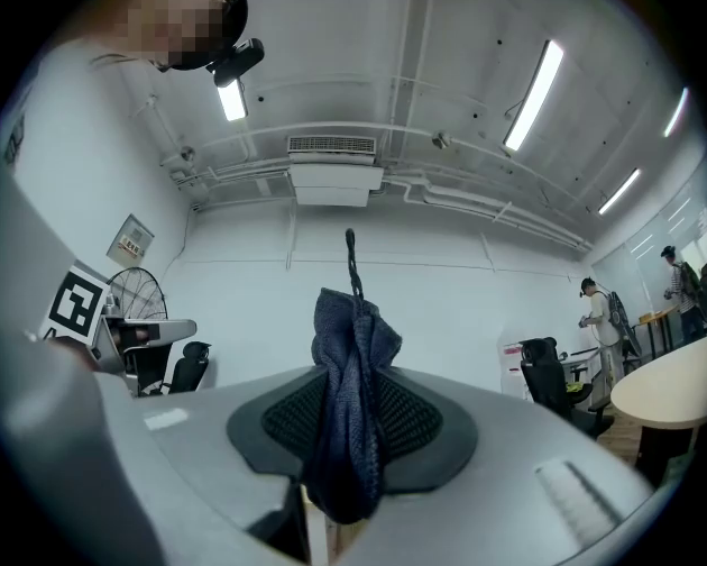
point [268, 259] depth from viewpoint: 1.8 m
point [386, 216] depth: 2.2 m
point [393, 135] distance to camera: 1.6 m
point [370, 270] camera range: 1.8 m
more remote of point [468, 204] and point [271, 213]: Point [271, 213]
point [386, 292] camera range: 1.7 m
est. distance point [268, 259] to point [386, 216]: 1.6 m
